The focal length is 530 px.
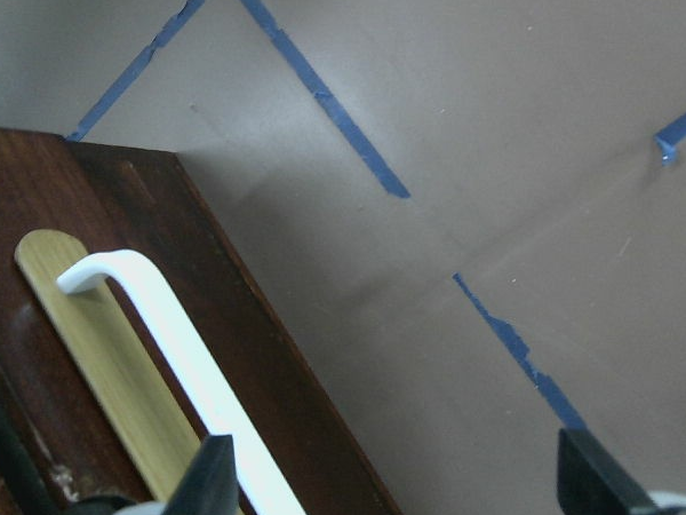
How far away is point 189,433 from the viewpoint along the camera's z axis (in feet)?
0.666

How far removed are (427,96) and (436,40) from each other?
0.100 ft

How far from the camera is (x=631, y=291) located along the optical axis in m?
0.276

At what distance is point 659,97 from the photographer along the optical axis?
26.1 centimetres

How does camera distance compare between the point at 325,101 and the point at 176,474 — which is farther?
the point at 325,101

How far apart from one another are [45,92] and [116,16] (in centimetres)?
8.1

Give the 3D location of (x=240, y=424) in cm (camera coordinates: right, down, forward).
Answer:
(-3.4, 5.6, 18.0)

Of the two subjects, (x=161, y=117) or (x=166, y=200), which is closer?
(x=166, y=200)

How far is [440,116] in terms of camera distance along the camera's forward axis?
29.8cm

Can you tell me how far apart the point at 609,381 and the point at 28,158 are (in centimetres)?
30.0

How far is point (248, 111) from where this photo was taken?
337 millimetres

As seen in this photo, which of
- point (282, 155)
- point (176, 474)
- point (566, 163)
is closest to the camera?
point (176, 474)

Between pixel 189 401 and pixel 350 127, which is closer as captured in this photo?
pixel 189 401

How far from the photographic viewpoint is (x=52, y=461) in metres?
0.161

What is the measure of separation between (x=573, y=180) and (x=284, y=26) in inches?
7.51

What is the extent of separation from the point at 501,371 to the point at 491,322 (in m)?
0.029

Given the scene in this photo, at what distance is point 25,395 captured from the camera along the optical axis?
0.165 m

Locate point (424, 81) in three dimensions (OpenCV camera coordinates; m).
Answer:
(0.046, -0.099, 0.298)

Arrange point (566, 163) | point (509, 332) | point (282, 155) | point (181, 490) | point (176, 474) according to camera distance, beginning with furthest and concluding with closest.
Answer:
point (282, 155), point (509, 332), point (566, 163), point (176, 474), point (181, 490)

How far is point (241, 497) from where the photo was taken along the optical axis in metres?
0.206

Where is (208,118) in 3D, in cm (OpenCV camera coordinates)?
(-8.7, -9.0, 34.7)

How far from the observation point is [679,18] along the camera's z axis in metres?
0.254

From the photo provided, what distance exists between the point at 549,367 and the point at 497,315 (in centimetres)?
4.0
